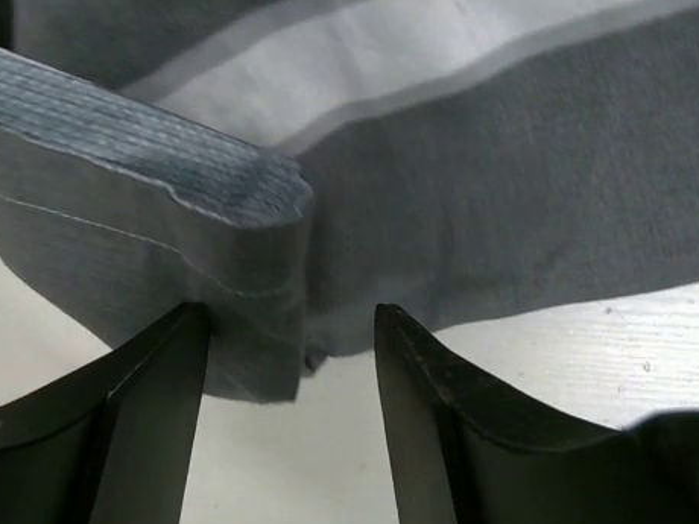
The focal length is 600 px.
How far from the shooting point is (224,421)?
0.779 feet

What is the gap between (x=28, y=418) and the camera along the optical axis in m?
0.075

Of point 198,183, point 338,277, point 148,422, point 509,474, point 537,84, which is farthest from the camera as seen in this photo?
point 338,277

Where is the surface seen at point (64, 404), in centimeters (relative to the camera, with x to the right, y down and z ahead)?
(-4.0, 2.0, 8.1)

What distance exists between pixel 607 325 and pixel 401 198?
72mm

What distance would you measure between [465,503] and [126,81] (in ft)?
0.401

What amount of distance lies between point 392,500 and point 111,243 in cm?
14.5

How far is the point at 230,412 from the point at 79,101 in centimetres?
14.2

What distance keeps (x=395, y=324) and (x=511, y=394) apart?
0.128 feet

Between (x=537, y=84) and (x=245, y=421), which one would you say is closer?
(x=537, y=84)

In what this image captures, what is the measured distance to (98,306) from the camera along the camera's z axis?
0.515 feet

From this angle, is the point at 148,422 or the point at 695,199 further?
the point at 695,199

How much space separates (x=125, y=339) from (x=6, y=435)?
0.318 ft

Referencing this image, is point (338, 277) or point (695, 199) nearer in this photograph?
point (695, 199)

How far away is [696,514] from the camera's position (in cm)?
3.3

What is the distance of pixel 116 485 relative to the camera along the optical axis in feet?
0.262

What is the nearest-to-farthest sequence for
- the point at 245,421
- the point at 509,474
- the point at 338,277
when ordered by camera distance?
1. the point at 509,474
2. the point at 338,277
3. the point at 245,421

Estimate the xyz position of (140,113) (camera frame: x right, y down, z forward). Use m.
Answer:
(-0.049, -0.035, 0.136)

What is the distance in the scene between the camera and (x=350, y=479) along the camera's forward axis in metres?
0.228

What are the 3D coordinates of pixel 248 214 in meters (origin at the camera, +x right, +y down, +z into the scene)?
(-0.024, -0.011, 0.138)

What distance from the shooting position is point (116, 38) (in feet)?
0.439

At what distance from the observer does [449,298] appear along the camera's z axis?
0.188 meters

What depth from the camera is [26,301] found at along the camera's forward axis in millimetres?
250
